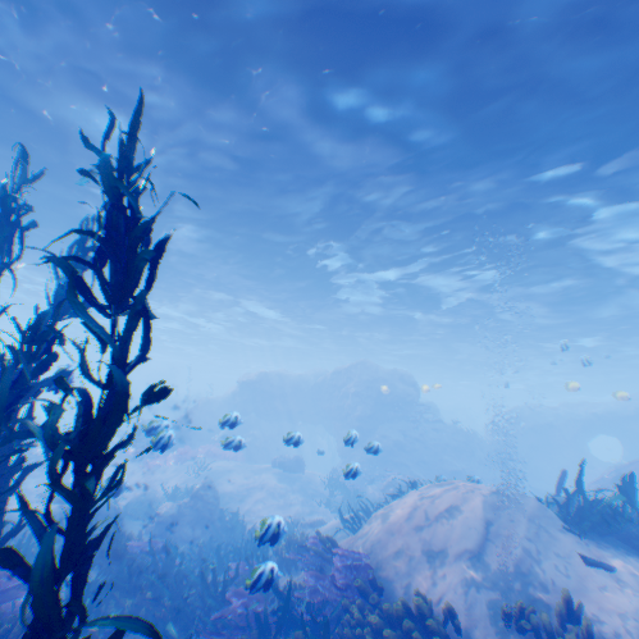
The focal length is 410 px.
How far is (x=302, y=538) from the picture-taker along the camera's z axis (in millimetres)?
12075

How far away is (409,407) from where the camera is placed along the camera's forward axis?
1185 inches

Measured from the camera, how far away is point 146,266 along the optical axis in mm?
24158

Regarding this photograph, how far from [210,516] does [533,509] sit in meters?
12.2

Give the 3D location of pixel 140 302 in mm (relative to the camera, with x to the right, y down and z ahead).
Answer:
(-1643, -152, 3754)

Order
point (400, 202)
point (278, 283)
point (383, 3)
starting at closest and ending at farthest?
point (383, 3) < point (400, 202) < point (278, 283)

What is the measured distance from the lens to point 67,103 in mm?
11605

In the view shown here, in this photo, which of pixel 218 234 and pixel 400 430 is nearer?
pixel 218 234

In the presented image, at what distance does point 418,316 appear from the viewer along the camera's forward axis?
28336 millimetres

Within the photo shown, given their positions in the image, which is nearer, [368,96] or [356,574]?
[356,574]

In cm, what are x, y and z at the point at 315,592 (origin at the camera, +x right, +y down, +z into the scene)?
(-8, 574, 861)

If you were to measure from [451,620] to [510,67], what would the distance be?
36.6 feet

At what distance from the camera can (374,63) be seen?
368 inches

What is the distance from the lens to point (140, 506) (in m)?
17.7

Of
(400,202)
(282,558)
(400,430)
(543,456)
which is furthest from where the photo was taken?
(543,456)

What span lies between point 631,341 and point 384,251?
21.8 metres

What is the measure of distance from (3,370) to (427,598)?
7.63 meters

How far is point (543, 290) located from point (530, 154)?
38.1 ft

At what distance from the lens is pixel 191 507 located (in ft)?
55.0

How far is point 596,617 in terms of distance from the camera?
695 centimetres

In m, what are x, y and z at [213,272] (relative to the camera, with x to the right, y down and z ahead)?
(-6.19, -2.75, 23.84)

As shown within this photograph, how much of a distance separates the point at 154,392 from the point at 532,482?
105ft

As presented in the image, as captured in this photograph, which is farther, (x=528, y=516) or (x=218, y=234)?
(x=218, y=234)
